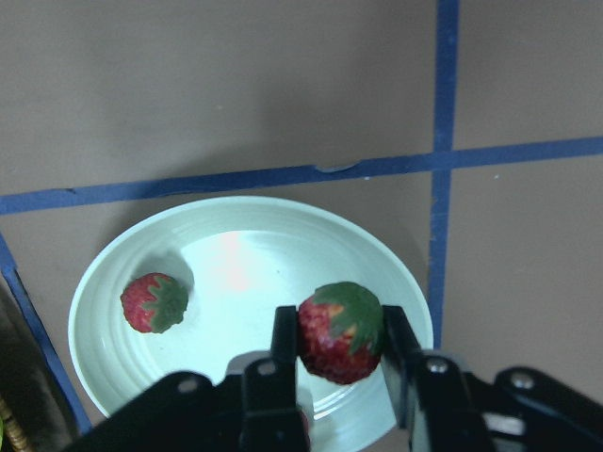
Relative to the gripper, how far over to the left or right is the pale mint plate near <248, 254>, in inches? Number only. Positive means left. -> 2
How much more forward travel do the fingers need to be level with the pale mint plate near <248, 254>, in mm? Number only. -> 78
